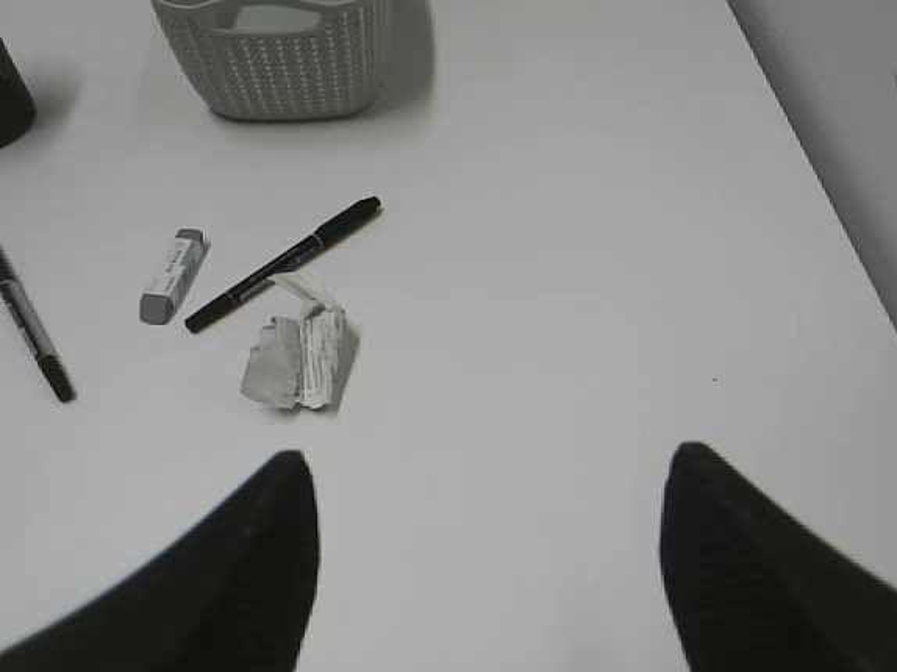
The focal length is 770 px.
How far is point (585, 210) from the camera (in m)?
0.48
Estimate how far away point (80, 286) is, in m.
0.44
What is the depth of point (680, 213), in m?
0.48
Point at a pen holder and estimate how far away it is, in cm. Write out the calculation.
Location: (272, 61)
Edge pixels: (178, 60), (385, 60)
Span in pixels = 385 - 178 = 207 px
Real span ≈ 12.9 cm
Distance from the camera = focal length × real span / span in pixels = 770 × 12.9 / 207 = 48.0 cm
